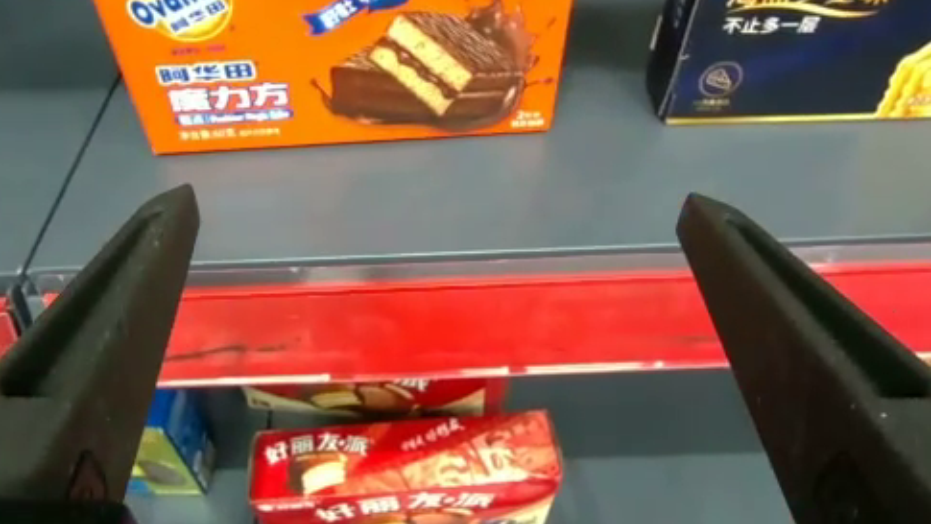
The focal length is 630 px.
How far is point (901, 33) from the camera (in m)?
0.24
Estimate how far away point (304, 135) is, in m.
0.27
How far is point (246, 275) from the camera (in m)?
0.23
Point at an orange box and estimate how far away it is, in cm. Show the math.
Location: (331, 10)
Endpoints: (102, 18), (567, 18)
Size in pixels = 567 − 102 = 465 px
True size ≈ 17.0 cm
Depth = focal length × true size ÷ size in pixels = 630 × 17.0 ÷ 465 = 23.0 cm
